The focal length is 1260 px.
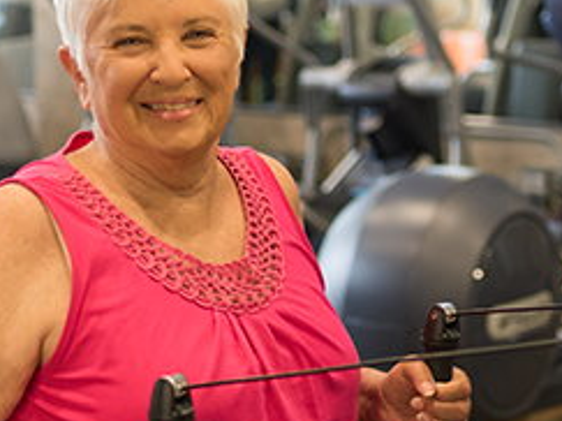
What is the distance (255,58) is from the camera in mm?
7047

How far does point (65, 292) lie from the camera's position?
1.13m

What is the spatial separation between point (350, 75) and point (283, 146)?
158 centimetres

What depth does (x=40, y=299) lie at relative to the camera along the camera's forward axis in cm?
111

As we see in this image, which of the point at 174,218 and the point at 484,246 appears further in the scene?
the point at 484,246

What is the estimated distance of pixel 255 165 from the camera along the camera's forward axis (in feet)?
4.73

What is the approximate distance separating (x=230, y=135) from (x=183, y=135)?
4370 mm

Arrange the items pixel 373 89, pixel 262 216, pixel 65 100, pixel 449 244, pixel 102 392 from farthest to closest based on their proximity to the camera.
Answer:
1. pixel 65 100
2. pixel 373 89
3. pixel 449 244
4. pixel 262 216
5. pixel 102 392

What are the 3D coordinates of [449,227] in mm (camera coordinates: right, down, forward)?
(433, 45, 3247)

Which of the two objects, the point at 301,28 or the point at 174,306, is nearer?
the point at 174,306

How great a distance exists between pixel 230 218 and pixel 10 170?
4.44m

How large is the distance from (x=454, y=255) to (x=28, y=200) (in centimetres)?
216

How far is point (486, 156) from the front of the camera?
6248 mm

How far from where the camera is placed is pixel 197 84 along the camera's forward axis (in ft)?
3.97

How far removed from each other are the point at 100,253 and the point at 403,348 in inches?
83.1

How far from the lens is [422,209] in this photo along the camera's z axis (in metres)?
3.30

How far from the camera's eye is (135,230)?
120 cm

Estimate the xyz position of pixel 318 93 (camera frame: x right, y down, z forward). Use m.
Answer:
(0.17, -0.53, 5.74)

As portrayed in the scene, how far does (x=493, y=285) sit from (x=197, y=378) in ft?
7.22

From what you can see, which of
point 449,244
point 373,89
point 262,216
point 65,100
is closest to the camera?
point 262,216

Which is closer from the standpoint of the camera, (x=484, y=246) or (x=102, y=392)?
(x=102, y=392)

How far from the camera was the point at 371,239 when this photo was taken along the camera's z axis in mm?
3307

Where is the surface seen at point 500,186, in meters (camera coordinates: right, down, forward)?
(0.60, -0.06, 3.46)
